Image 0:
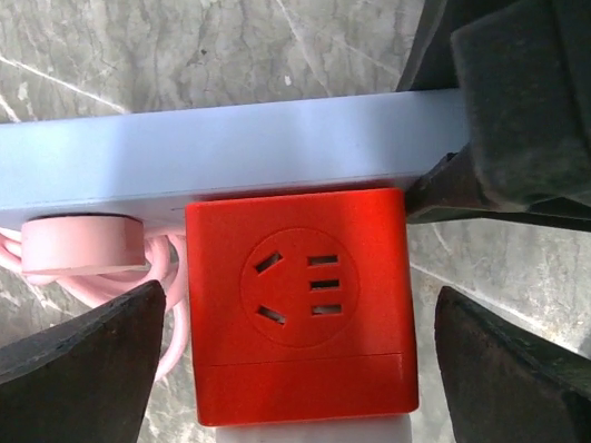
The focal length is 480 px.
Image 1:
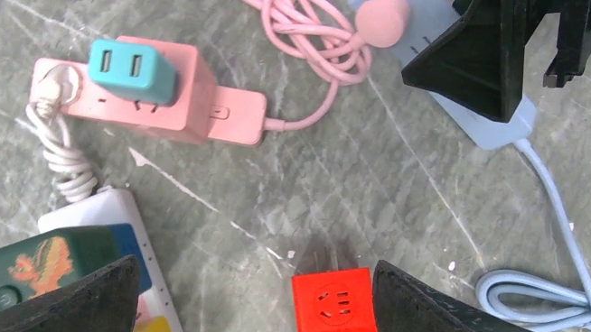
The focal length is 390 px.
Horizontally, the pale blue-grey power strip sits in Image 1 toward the right.
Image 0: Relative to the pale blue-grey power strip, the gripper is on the right.
